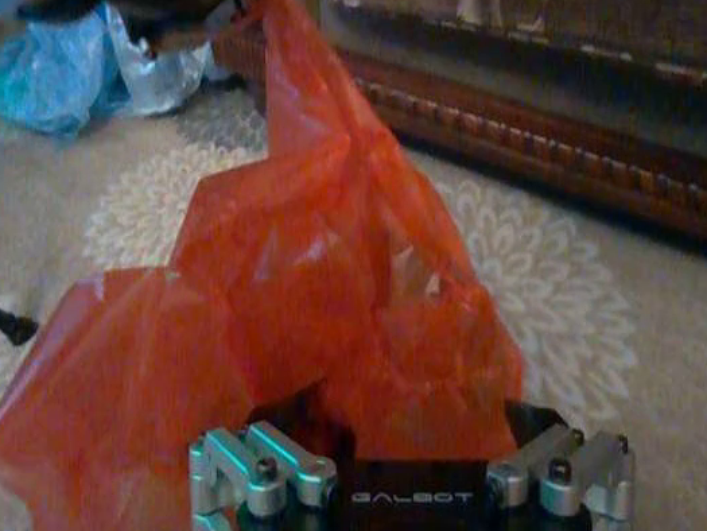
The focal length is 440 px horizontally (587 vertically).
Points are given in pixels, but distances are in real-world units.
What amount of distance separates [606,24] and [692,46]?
0.09 metres

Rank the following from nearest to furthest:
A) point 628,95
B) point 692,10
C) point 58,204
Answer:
1. point 692,10
2. point 628,95
3. point 58,204

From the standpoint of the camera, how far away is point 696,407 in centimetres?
54.3

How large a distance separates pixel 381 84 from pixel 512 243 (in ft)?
1.02

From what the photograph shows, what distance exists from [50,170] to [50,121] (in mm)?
88

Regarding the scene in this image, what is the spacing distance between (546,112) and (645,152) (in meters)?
0.15

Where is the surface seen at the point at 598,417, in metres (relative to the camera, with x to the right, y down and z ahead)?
(0.315, 0.146, 0.544)

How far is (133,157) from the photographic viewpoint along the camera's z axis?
0.92 metres

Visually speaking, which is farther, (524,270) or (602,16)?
(524,270)

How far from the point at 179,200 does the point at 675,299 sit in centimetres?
85.0

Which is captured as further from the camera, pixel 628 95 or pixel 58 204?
pixel 58 204

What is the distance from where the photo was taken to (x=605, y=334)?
24.24 inches

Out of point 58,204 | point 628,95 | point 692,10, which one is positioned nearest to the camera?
point 692,10

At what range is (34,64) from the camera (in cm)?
97.4

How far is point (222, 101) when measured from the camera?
3.455 ft

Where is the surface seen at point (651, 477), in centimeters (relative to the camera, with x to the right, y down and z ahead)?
(35.3, 18.9, 49.8)

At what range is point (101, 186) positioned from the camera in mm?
863

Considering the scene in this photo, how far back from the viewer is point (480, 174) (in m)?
0.83

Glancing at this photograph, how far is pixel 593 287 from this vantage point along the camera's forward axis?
667 millimetres

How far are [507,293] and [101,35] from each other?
90.1cm

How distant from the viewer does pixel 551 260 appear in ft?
2.30

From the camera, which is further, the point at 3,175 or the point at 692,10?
the point at 3,175

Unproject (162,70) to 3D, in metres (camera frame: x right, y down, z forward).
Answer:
(-0.414, -0.317, 0.969)
